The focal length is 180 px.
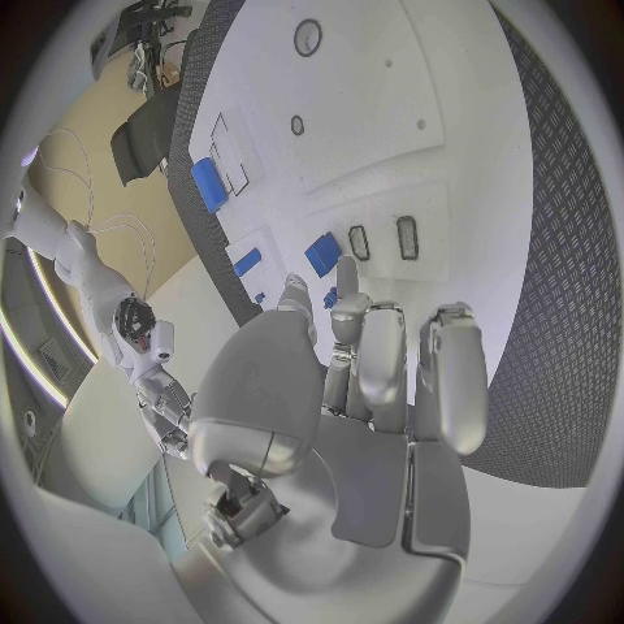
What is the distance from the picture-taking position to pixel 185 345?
3.617 ft

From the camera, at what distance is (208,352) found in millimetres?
1217

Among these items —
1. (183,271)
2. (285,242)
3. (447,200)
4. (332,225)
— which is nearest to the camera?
(447,200)

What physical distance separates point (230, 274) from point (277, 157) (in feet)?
0.970

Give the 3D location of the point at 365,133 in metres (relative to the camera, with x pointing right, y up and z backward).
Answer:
(0.029, 0.082, -0.077)

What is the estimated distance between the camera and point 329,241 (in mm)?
132

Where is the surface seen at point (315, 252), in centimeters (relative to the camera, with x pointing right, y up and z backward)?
(0.0, 3.6, -12.6)

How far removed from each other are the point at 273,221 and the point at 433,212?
15.5 centimetres

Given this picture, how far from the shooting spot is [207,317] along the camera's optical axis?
1223 millimetres

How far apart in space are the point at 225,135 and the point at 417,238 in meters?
0.183

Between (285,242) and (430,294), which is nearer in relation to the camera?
(430,294)

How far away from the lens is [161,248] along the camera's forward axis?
0.918 meters

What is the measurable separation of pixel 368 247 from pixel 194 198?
0.393 meters

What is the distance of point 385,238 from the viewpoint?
4.23 inches

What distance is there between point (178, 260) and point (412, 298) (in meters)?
1.471

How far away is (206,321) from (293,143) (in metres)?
1.387

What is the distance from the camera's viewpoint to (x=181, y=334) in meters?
1.085

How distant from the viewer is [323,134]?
92mm

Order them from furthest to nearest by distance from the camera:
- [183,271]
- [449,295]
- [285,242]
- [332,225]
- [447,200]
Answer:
[183,271], [285,242], [332,225], [449,295], [447,200]

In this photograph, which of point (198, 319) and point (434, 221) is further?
point (198, 319)

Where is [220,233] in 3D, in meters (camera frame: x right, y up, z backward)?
(-0.182, 0.127, -0.299)

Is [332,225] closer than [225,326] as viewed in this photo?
Yes

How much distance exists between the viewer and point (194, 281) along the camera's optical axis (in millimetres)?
1163
